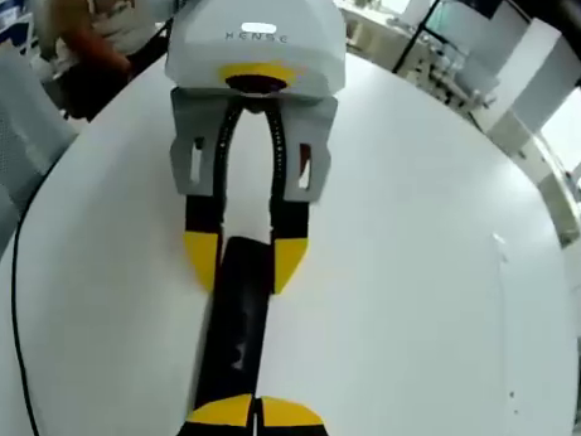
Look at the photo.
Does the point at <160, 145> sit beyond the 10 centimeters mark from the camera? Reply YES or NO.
YES.

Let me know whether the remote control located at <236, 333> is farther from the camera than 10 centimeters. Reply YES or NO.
YES.

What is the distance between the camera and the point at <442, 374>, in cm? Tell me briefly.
The distance from the camera to the point at <442, 374> is 19.4 centimeters.

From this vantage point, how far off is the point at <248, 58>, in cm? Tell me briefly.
The estimated depth of the point at <248, 58> from the camera is 7.6 centimeters.

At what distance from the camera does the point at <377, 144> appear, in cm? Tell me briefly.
The point at <377, 144> lies at roughly 34.3 centimeters from the camera.

